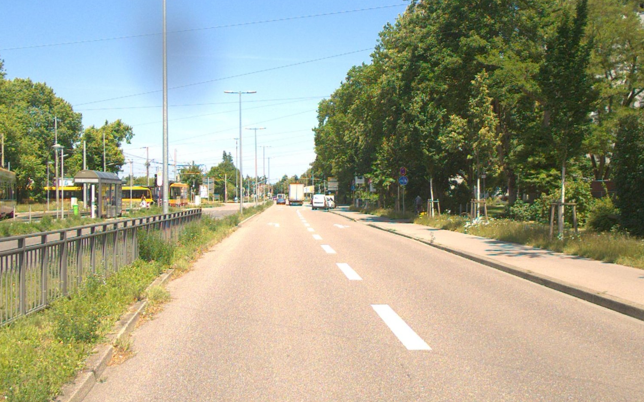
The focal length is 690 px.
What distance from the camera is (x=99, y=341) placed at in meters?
6.58

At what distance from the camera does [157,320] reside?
837cm

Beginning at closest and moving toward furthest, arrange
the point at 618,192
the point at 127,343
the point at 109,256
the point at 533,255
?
the point at 127,343
the point at 109,256
the point at 533,255
the point at 618,192

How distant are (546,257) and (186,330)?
11153 millimetres

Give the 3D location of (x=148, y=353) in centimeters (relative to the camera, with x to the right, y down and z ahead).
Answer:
(-167, 141, 665)

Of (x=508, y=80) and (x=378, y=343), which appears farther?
(x=508, y=80)

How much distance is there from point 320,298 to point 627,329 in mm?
4184

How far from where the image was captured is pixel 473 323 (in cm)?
862

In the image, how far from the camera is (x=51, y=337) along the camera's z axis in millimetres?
6676

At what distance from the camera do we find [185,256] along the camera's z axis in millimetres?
15049

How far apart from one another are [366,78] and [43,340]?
63254mm

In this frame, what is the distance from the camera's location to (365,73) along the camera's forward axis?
68.2 meters

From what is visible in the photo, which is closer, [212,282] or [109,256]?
[109,256]

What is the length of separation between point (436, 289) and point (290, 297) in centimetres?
263

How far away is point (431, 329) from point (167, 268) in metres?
6.52

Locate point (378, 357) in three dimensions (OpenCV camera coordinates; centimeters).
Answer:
(55, 144, 671)

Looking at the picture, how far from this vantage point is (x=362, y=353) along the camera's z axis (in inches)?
268

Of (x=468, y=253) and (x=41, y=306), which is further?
(x=468, y=253)

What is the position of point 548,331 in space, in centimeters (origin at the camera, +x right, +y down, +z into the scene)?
(268, 148, 833)

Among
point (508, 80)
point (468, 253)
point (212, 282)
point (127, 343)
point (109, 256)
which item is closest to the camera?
point (127, 343)

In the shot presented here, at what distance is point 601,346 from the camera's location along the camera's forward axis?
7459mm

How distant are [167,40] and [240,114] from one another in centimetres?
2940

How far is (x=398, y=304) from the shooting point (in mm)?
10031
